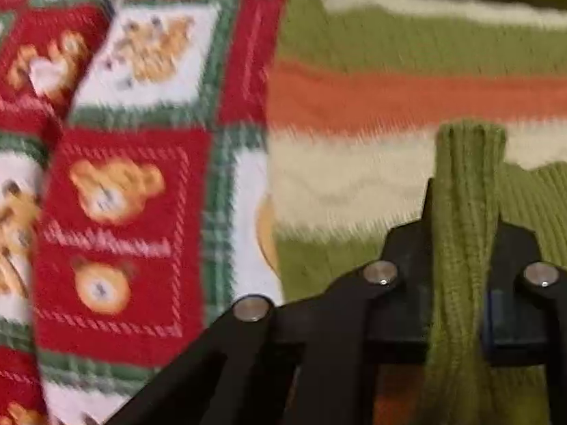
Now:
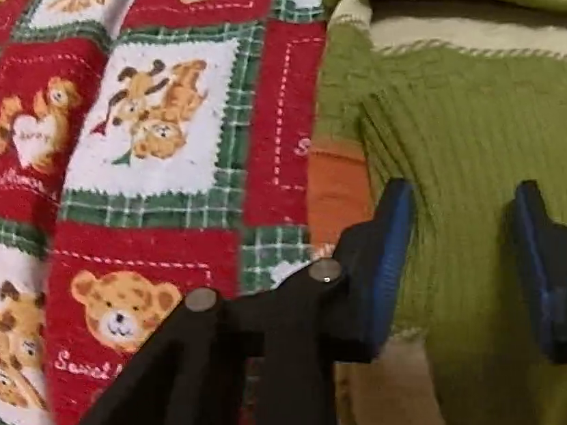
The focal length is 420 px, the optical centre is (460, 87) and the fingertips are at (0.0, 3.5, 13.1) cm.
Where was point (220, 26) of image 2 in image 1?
out of view
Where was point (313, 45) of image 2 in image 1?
[278, 8]
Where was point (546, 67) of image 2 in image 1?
[463, 28]
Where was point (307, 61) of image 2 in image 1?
[272, 19]
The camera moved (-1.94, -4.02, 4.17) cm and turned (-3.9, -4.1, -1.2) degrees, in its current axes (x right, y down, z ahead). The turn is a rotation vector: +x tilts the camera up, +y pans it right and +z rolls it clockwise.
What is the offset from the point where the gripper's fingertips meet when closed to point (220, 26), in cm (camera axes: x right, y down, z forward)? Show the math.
Same point in image 1: out of view, so can't triangulate
Depth by eye ≈ 15.9 cm
Right of the camera ≈ -10.4 cm
Down from the camera ≈ -2.6 cm
From the fingertips = (right, down, depth) − fingertips = (-10.4, -2.6, 15.9) − (0.0, 3.5, 13.1) = (-10.4, -6.1, 2.8) cm
Between the fingers? no
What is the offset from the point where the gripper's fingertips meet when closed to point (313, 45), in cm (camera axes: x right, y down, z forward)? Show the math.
Same point in image 1: (278, 8)
Lens distortion: too large to triangulate
Depth by eye ≈ 16.7 cm
Right of the camera ≈ -6.1 cm
Down from the camera ≈ -1.8 cm
From the fingertips = (right, down, depth) − fingertips = (-6.1, -1.8, 16.7) − (0.0, 3.5, 13.1) = (-6.1, -5.3, 3.6) cm
Between the fingers? no
